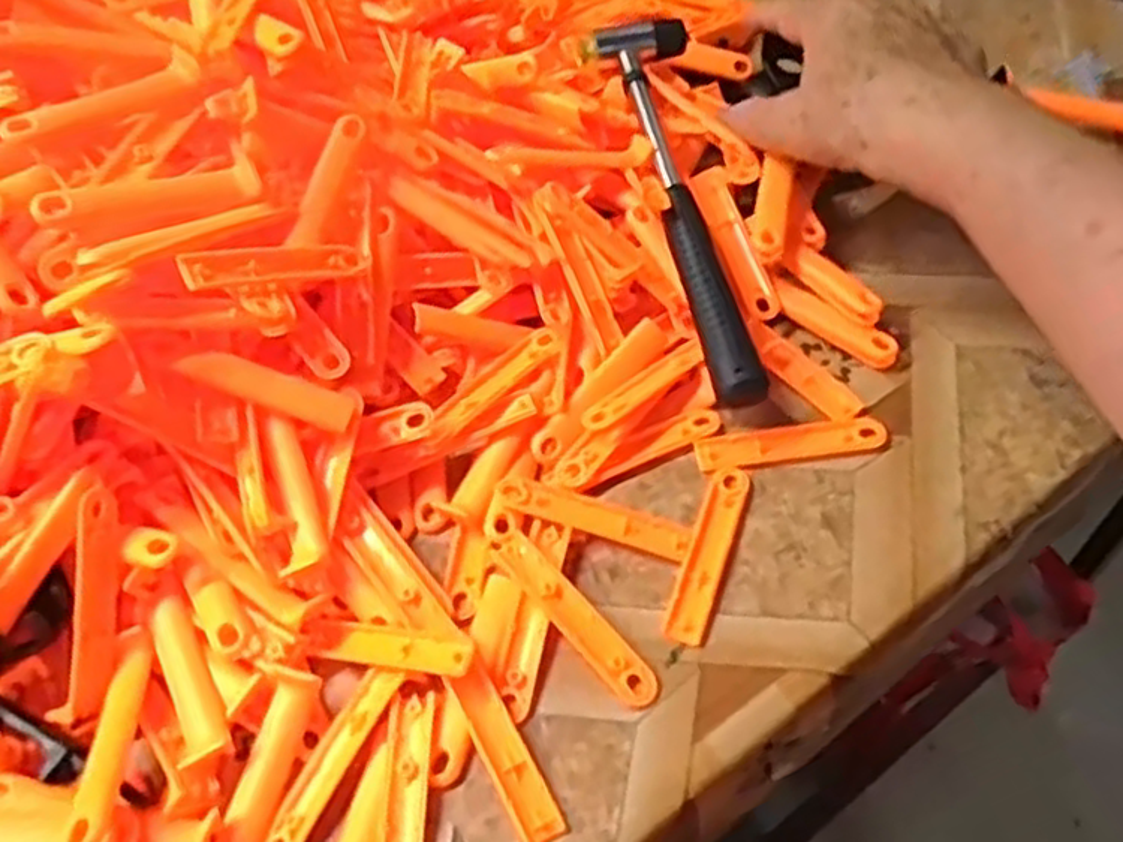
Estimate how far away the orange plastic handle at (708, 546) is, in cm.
36.4
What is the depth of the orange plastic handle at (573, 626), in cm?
34.3
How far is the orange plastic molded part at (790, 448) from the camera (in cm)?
39.1
